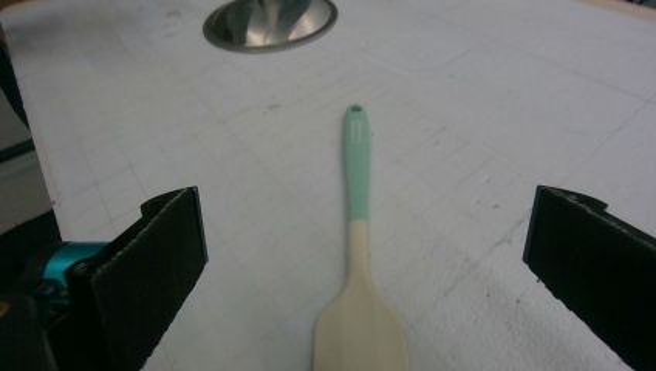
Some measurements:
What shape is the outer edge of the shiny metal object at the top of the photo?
Its visible outer edge is rounded.
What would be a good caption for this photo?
A cream spatula with a green handle lies on a marked white surface.
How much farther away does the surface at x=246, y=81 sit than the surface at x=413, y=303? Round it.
~13 cm
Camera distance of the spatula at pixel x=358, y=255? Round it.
~17 cm
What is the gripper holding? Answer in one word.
Nothing
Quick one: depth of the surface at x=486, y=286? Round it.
~16 cm
